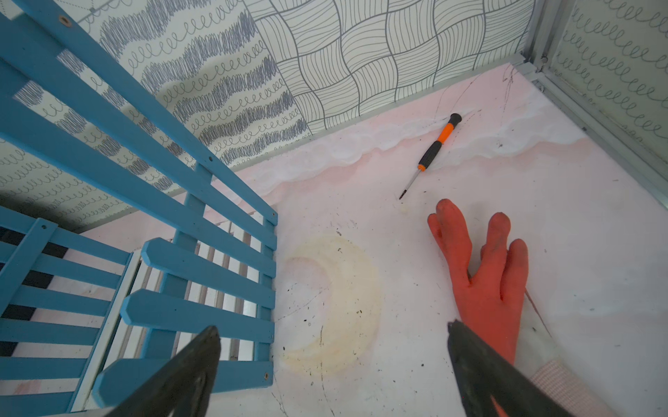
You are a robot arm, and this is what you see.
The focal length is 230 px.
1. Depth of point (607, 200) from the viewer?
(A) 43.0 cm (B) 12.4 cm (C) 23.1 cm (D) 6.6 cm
C
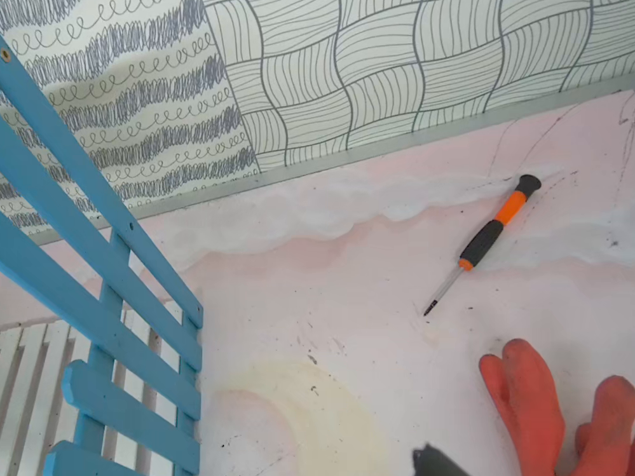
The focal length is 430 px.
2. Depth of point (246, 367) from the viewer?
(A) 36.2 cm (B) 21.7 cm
A
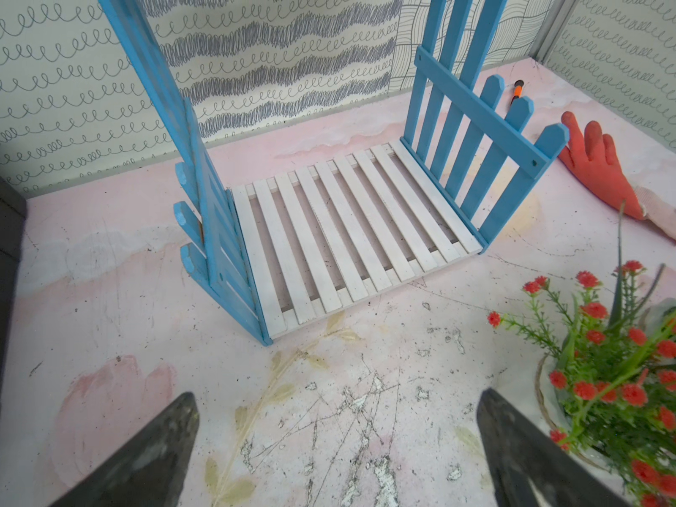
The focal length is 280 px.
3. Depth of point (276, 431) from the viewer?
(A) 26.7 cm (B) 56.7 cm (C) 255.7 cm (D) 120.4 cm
A
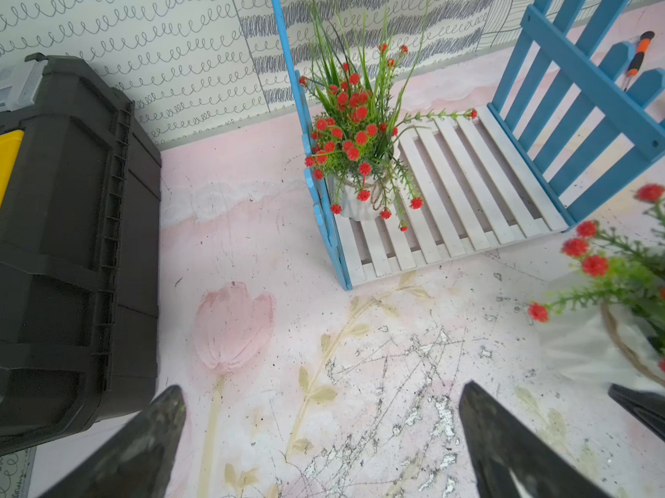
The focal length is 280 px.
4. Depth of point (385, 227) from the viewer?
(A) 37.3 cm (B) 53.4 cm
A
